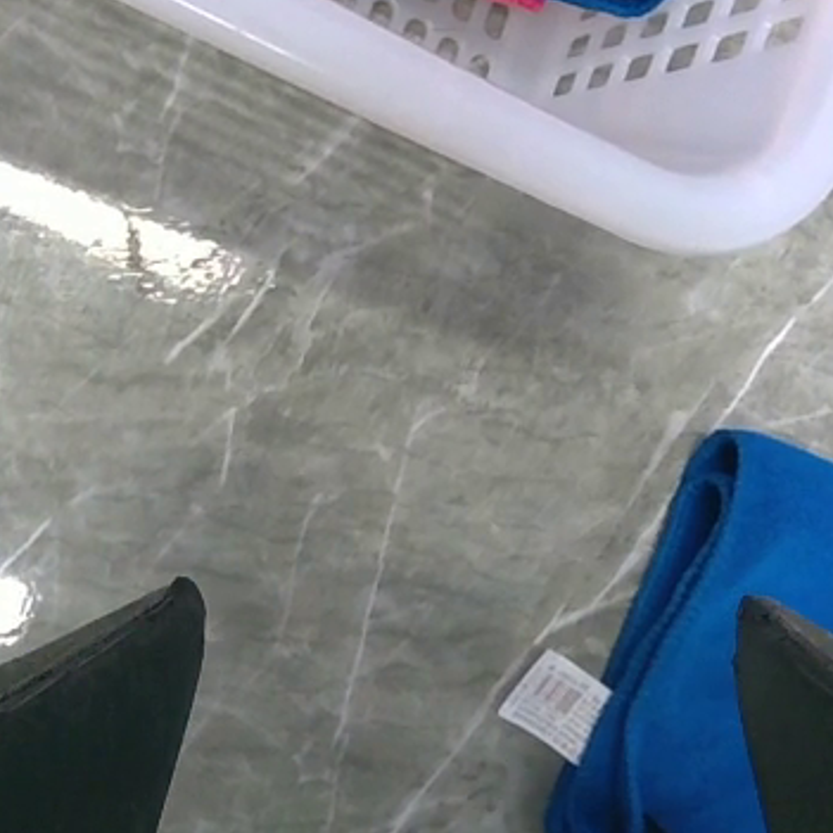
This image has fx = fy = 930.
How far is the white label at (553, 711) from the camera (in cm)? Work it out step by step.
True span ≈ 2.5 cm
Endpoints: (537, 737), (581, 670)
Span in pixels = √((581 − 537)² + (737 − 670)²) = 80 px
Distance = focal length × true span ÷ span in pixels = 930 × 2.5 ÷ 80 = 29.1 cm
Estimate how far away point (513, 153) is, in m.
0.15
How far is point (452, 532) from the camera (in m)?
0.27
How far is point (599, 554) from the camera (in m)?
0.28
